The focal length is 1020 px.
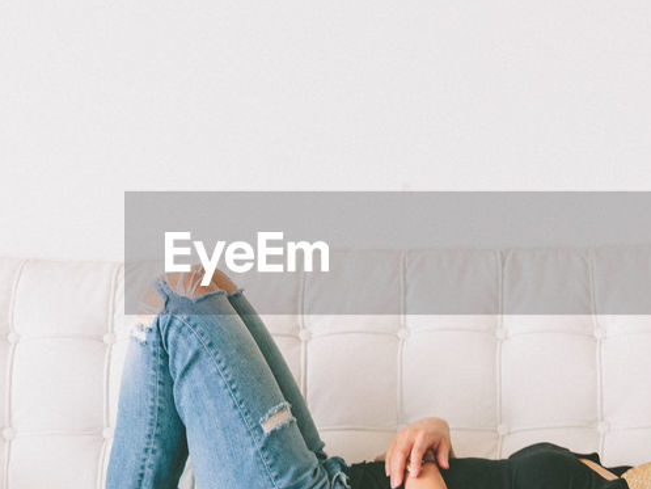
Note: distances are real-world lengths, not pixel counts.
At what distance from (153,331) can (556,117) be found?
3.40ft

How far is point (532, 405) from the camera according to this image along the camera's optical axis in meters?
1.90

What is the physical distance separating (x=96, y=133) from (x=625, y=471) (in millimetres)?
1296

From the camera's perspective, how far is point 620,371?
191 cm

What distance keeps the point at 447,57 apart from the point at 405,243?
16.2 inches

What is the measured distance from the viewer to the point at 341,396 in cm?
193

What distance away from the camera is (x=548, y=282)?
1.98 meters

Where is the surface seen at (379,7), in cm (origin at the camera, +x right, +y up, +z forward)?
(12, 51, 220)

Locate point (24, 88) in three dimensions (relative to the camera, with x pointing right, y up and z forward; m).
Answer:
(-0.65, 0.34, 2.24)

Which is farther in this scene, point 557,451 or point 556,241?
point 556,241

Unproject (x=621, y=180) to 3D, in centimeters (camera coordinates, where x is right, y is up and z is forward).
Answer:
(64, 14, 219)

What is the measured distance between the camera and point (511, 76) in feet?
7.19

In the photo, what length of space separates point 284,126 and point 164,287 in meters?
0.66

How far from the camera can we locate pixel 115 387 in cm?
195

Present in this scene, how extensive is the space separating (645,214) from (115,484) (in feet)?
4.06

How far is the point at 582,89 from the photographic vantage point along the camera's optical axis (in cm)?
218

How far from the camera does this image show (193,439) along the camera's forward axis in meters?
1.61

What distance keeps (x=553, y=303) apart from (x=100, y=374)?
2.88 ft

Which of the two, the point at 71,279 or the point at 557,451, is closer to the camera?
the point at 557,451

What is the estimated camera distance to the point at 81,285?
202cm

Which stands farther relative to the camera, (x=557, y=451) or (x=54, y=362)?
(x=54, y=362)
